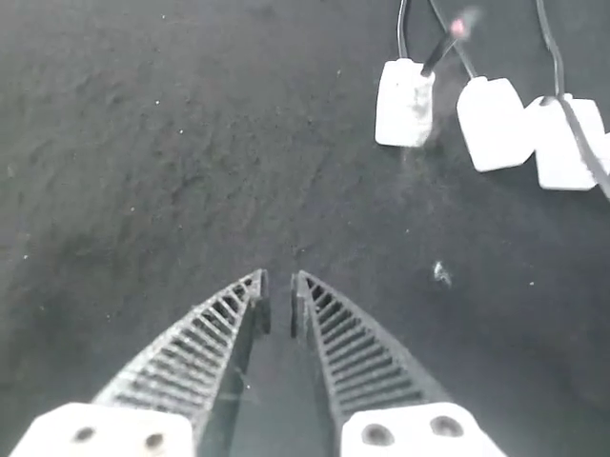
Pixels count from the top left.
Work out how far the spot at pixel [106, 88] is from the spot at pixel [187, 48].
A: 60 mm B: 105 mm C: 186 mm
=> A
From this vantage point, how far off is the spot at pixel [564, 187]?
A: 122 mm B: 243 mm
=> B
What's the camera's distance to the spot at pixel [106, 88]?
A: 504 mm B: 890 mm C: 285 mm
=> C
